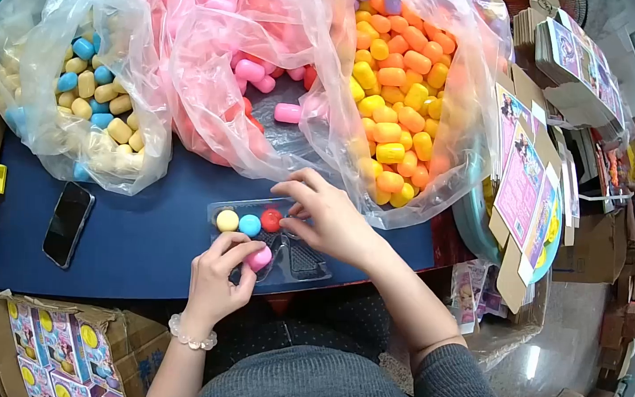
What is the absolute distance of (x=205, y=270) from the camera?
1.002ft

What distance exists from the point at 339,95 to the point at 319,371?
33.1cm

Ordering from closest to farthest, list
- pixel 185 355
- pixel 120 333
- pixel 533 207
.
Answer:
pixel 185 355 < pixel 120 333 < pixel 533 207

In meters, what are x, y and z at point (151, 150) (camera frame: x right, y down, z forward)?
(-0.223, -0.069, 0.322)

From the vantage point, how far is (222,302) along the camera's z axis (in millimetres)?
309

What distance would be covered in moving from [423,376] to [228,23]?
0.550 metres

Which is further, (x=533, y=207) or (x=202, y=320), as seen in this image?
(x=533, y=207)

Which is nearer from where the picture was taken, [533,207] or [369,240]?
[369,240]

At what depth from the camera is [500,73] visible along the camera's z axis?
0.373 meters

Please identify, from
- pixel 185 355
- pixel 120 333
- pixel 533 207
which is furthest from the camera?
pixel 533 207

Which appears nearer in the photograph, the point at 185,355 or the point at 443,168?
the point at 185,355

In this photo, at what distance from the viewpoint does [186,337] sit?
290 millimetres

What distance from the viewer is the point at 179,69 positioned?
0.301m

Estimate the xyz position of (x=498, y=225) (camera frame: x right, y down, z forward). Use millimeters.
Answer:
(262, 34, 330)

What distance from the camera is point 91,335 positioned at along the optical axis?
340mm

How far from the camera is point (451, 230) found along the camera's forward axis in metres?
0.501

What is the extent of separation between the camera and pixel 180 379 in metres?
0.283

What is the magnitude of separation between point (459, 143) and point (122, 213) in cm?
52.3

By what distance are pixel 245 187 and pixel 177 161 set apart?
0.120 meters

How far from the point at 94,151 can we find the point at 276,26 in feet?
1.153

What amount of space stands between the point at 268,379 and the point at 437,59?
51.8cm

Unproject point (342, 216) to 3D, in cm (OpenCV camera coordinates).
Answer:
(2.7, 1.9, 29.6)

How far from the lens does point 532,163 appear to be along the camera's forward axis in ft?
1.214
